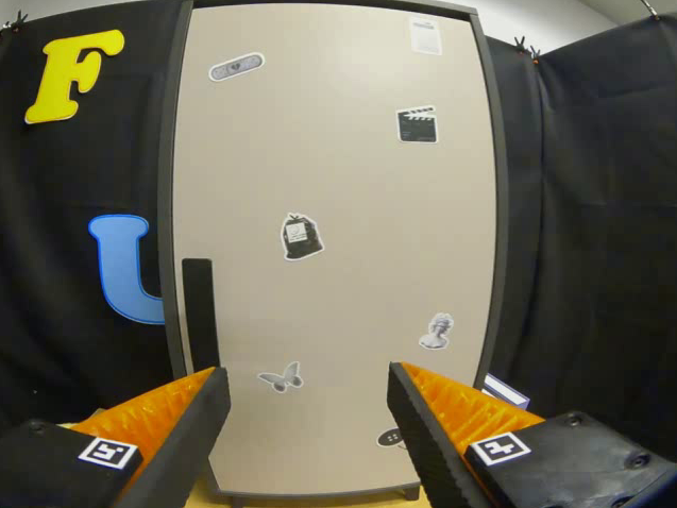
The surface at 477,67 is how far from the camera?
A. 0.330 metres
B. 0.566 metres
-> A
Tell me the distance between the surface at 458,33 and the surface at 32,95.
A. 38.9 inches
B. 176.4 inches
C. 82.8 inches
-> A
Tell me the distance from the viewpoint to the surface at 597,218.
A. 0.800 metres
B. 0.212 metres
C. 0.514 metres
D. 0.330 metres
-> A
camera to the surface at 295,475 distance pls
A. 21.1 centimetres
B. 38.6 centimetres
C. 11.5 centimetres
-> B
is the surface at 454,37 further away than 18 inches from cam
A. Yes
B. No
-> B
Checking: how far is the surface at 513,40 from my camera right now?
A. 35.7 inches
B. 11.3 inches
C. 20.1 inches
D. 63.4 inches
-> A
